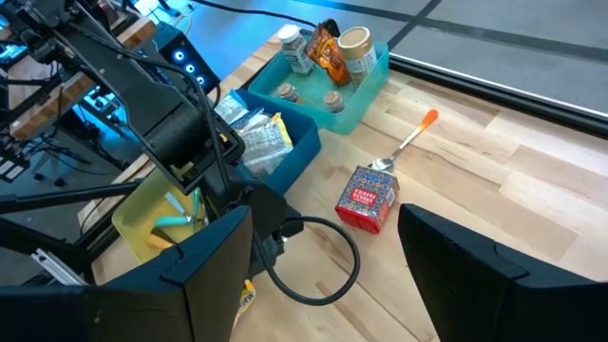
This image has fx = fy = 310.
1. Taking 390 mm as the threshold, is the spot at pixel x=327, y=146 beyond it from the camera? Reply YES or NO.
YES
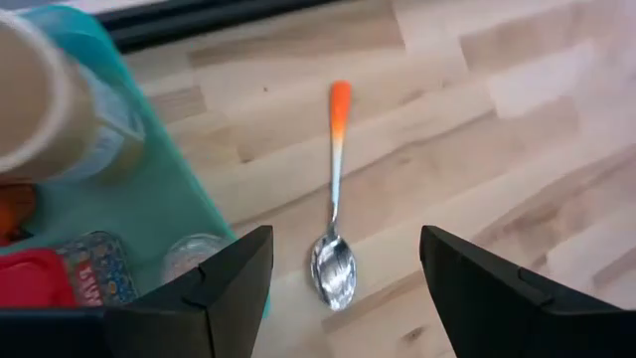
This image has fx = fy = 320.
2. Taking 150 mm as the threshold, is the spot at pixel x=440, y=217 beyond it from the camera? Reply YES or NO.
YES
